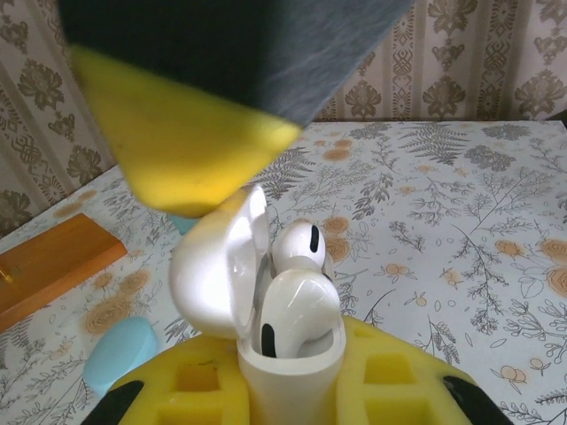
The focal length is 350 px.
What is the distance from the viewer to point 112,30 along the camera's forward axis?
4.6cm

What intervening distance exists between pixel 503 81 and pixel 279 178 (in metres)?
0.40

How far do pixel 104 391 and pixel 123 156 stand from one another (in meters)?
0.24

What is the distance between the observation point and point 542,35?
50.0 centimetres

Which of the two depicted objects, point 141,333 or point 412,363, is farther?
point 141,333

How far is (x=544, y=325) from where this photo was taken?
0.24 m

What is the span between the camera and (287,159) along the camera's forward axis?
0.54 m

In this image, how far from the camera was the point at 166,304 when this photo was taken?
320 millimetres

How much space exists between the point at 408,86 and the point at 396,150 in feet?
0.57

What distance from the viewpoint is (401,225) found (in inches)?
14.28

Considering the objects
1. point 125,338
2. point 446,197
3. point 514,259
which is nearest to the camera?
point 125,338

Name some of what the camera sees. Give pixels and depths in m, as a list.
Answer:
- white charging case (292, 390): 0.059 m

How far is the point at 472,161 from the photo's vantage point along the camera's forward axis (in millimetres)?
447

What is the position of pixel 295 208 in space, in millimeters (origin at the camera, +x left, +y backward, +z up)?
(-11, -420, 5)

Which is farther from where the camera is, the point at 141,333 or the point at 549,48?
the point at 549,48

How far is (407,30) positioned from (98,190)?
56.5cm

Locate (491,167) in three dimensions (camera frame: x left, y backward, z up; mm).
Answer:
(-256, -427, 57)

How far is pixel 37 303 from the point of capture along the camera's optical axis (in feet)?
1.11
